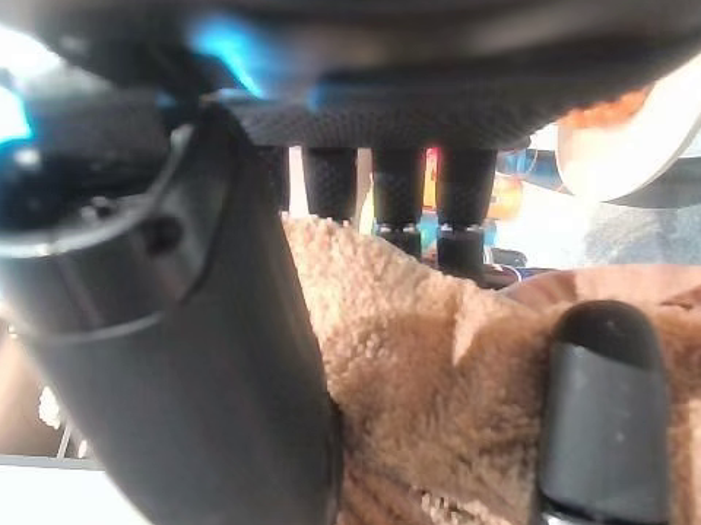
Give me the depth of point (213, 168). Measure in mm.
51 millimeters
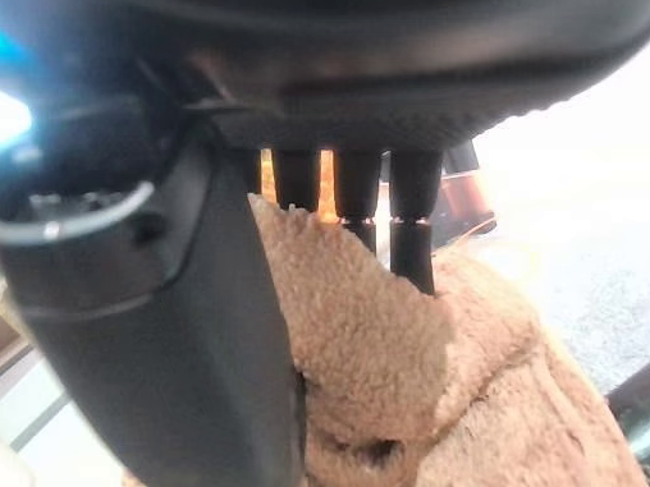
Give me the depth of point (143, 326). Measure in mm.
53 millimeters
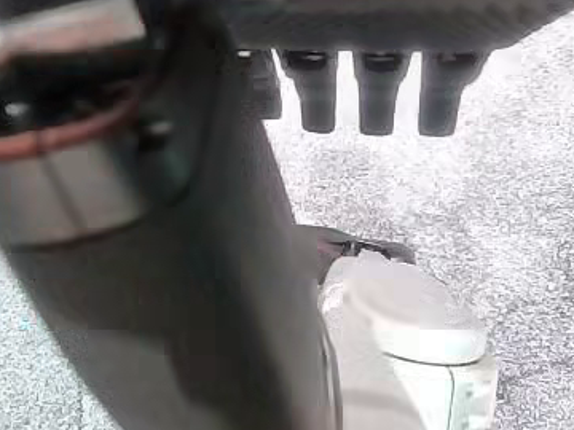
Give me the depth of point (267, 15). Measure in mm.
60 millimeters
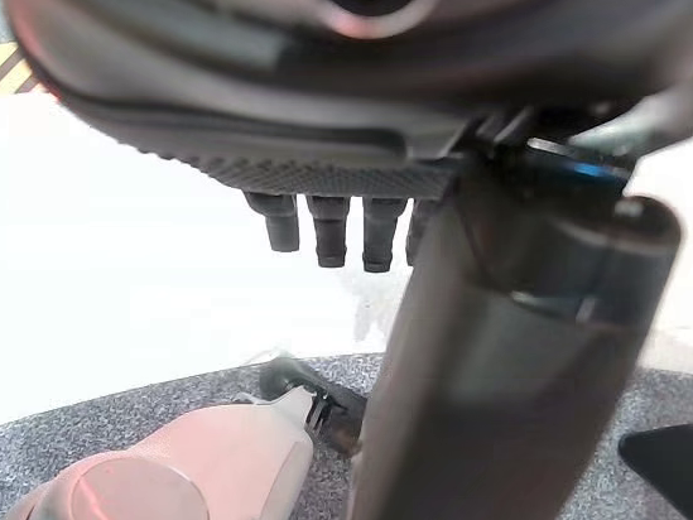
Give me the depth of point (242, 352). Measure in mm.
503 millimeters
